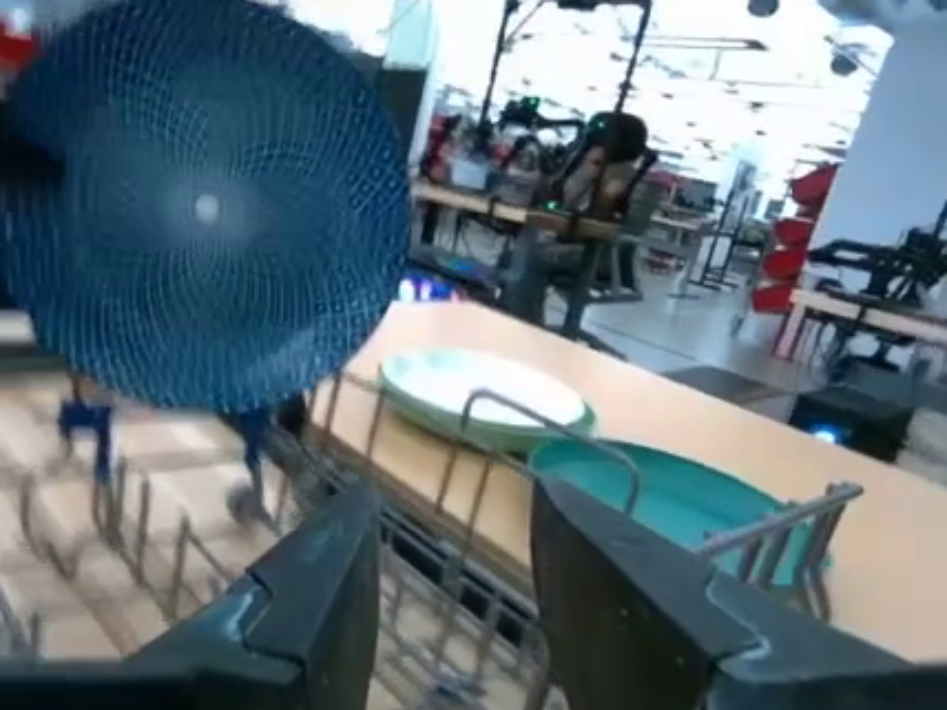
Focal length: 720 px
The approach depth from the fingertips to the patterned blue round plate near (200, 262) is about 30 cm.
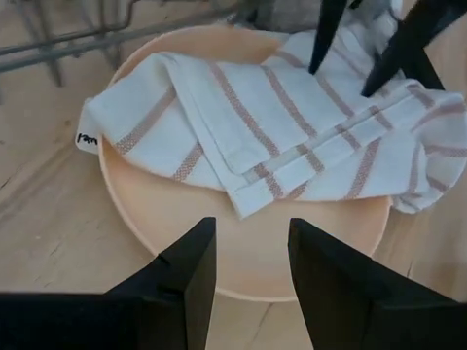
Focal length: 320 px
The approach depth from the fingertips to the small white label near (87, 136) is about 9 cm.
